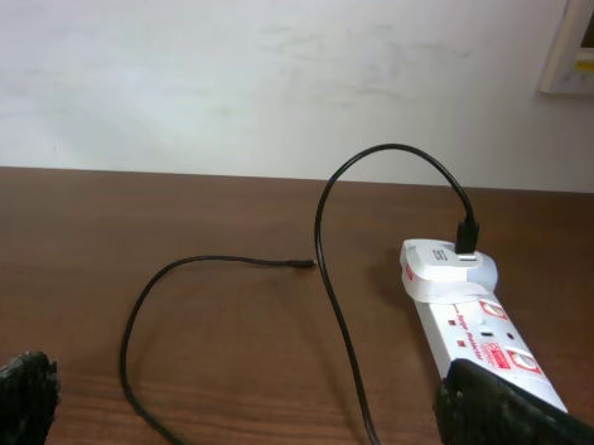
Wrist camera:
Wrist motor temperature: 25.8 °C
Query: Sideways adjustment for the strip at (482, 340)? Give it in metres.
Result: For the fingers to line up with the strip at (482, 340), the hand should shift 0.169 m right.
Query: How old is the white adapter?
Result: The photo doesn't show how old the adapter is, so I can't tell.
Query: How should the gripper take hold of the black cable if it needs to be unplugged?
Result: Grip it by the stiff plug body and pull straight out, rather than tugging on the thin cord.
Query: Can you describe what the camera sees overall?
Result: A brown surface stands against a pale wall, with a white power strip on the right that has an adapter plugged into it. A black cable runs up from the adapter, loops over and trails across the surface, with its other end lying near the middle. Dark gripper fingers show at the lower left and lower right edges.
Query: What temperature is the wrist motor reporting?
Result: The wrist motor is reporting 25.8 °C.
